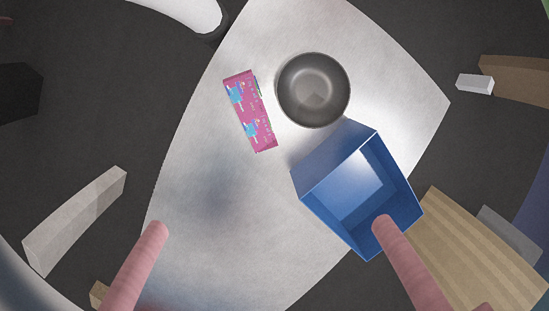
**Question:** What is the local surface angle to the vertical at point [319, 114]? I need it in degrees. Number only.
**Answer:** 57

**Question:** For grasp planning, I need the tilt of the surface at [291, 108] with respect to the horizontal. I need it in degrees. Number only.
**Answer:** 39

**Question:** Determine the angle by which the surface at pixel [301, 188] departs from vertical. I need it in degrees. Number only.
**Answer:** 0

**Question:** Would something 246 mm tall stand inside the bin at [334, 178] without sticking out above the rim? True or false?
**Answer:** false

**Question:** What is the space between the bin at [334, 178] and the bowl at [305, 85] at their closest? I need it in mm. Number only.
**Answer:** 28

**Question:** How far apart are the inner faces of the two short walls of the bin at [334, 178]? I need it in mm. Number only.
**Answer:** 271

